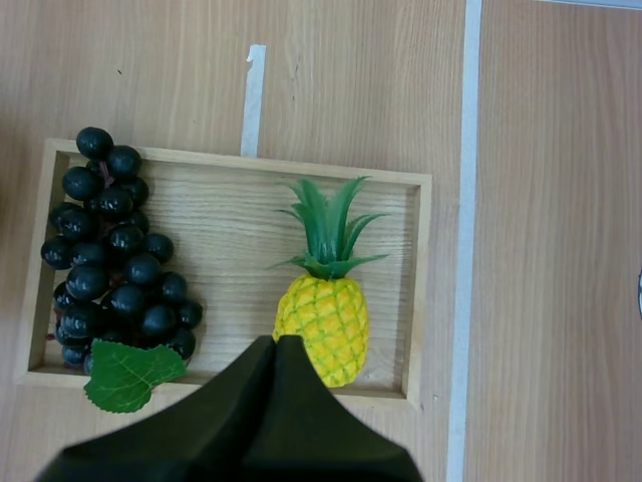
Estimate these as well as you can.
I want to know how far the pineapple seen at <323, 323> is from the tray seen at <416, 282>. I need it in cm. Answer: 8.0 centimeters
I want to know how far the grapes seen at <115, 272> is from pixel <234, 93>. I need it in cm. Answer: 15.3 centimeters
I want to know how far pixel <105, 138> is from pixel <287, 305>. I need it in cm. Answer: 15.7 centimeters
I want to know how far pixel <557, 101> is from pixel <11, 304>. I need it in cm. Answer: 43.5 centimeters
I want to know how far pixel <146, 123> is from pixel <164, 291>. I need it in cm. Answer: 13.2 centimeters
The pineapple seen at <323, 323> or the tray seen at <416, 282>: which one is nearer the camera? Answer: the pineapple
